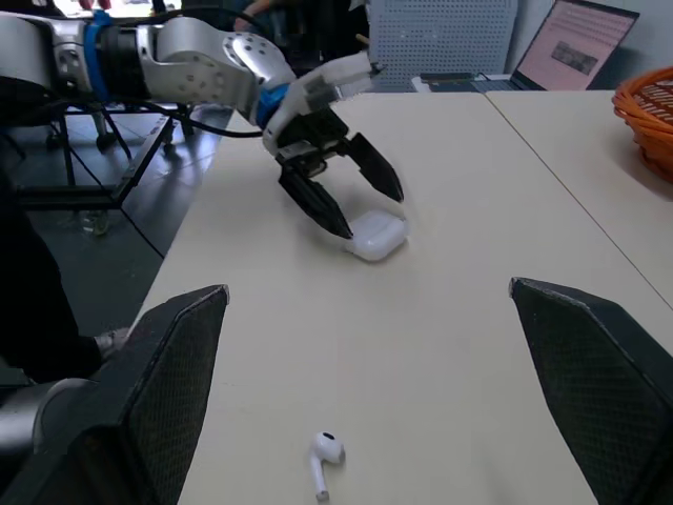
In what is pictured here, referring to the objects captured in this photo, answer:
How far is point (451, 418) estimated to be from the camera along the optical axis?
239 mm

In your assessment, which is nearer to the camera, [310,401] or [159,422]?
[159,422]

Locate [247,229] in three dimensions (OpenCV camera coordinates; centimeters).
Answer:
(-8.5, -2.3, 38.7)

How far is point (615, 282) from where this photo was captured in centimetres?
32.6

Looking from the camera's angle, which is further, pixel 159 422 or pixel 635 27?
pixel 635 27

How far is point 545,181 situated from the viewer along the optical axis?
0.450 m

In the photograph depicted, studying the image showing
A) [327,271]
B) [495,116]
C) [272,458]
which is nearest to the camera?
[272,458]

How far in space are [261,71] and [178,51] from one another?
66mm

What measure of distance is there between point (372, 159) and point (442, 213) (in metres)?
0.090

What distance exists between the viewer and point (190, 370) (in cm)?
7.7

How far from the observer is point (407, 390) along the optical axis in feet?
0.834

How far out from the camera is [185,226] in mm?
403

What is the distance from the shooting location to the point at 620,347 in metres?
0.066

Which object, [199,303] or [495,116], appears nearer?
[199,303]

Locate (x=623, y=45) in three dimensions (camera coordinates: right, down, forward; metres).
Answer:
(0.612, -0.448, 0.875)

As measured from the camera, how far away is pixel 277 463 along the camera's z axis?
0.221m

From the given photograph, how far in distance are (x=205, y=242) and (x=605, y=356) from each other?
0.350 m

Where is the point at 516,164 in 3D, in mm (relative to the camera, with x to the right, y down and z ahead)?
(210, -105, 481)

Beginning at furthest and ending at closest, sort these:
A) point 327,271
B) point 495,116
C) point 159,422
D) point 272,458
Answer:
1. point 495,116
2. point 327,271
3. point 272,458
4. point 159,422

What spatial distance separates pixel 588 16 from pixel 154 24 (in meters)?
1.004

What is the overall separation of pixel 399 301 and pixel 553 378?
23.1 centimetres

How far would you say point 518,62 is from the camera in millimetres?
1146

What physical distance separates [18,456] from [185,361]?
284mm
